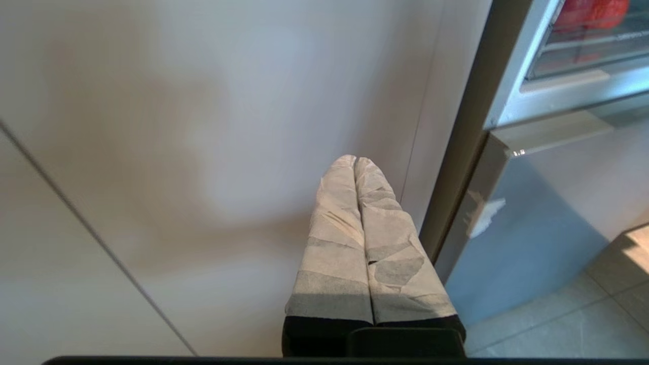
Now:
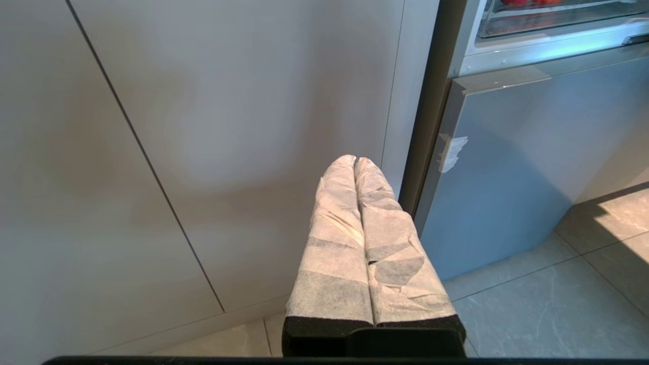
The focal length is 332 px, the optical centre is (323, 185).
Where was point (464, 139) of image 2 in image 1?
[501, 202]
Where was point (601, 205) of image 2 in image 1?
[630, 235]
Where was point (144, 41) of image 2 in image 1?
[75, 112]
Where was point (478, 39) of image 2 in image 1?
[524, 82]
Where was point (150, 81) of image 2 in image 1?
[91, 159]
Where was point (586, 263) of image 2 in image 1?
[619, 307]
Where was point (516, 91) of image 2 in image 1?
[569, 146]
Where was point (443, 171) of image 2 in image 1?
[472, 235]
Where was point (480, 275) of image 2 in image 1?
[500, 320]
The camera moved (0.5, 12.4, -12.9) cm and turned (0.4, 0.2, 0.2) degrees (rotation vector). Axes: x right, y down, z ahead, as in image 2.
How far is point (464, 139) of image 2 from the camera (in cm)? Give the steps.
Match in image 1: (501, 202)
Lens distortion: small
Corrected for the turn = (501, 202) rotated by (-0.4, -0.2, -0.2) degrees = (500, 204)
Parallax in y = 204 − 139 = 65 px
Pixels from centre = 204 − 185 = 19 px
Depth = (focal length × move down − pixels from centre × move ahead) / parallax = (332 × 12.4 − 19 × (-12.9)) / 65 = (4116.8 − (-245.1)) / 65 = 4361.9 / 65 = 67.1 cm
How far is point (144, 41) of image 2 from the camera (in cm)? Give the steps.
Match in image 1: (75, 112)
Lens distortion: small
Corrected for the turn = (75, 112) rotated by (-0.4, -0.2, -0.2) degrees = (73, 115)
Parallax in y = 115 − 41 = 74 px
Pixels from centre = 115 − 185 = -70 px
Depth = (focal length × move down − pixels from centre × move ahead) / parallax = (332 × 12.4 − (-70) × (-12.9)) / 74 = (4116.8 − 903) / 74 = 3213.8 / 74 = 43.4 cm
